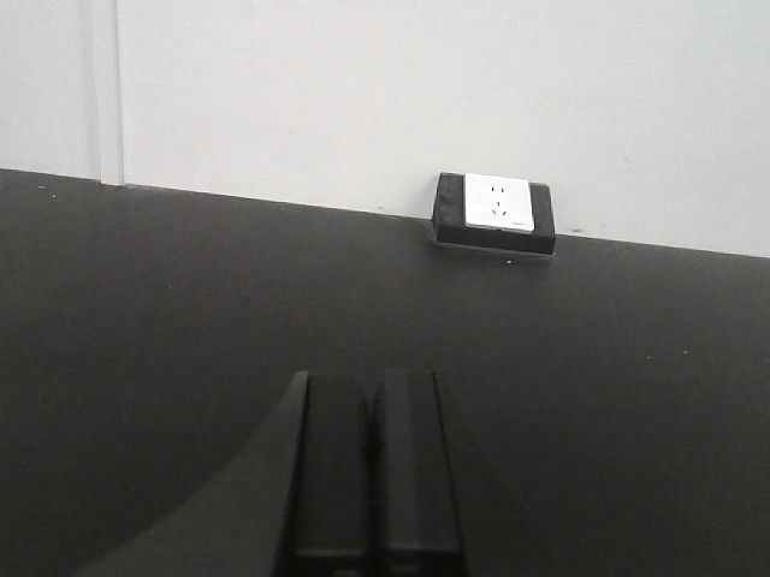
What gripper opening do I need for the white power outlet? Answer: 0.087 m
